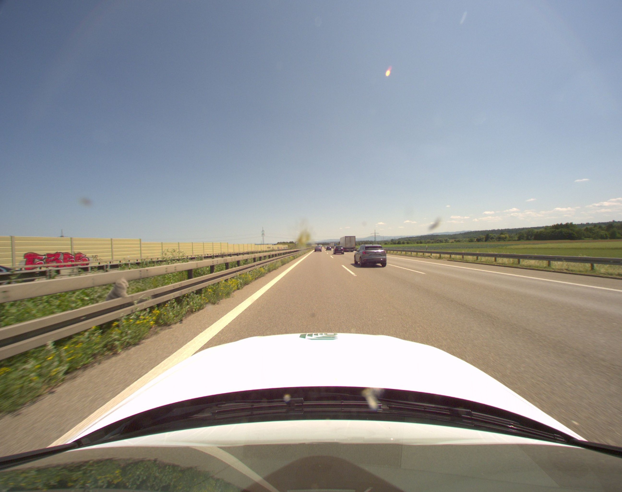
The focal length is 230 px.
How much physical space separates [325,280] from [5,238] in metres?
30.2

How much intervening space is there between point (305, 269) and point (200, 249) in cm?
4741

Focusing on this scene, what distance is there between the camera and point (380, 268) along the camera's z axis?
1541 centimetres

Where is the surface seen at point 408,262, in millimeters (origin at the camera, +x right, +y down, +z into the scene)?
(8177, 1545, 20460)

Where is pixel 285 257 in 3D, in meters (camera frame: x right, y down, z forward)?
(-2.73, 1.17, 21.01)

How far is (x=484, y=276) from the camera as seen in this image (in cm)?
1081

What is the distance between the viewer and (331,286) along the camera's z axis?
28.5 ft

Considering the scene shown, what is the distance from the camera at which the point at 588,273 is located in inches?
423

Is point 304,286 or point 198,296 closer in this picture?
point 198,296

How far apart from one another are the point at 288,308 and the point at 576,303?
23.7ft

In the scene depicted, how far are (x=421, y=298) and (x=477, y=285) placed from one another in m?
3.53

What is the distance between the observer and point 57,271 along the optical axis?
5.09 m

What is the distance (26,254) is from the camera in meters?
22.3

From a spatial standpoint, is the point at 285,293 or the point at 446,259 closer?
the point at 285,293

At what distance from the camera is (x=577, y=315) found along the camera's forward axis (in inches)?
193

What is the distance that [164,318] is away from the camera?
15.1 ft

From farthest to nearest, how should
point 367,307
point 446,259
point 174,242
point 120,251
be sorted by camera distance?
point 174,242
point 120,251
point 446,259
point 367,307

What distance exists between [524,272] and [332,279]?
10.5 metres

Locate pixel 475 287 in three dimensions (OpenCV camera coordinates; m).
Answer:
(5.63, 1.48, 8.17)

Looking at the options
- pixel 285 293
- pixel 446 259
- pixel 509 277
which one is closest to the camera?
pixel 285 293

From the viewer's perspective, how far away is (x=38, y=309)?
3.91 metres

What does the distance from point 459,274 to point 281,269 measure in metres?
10.3
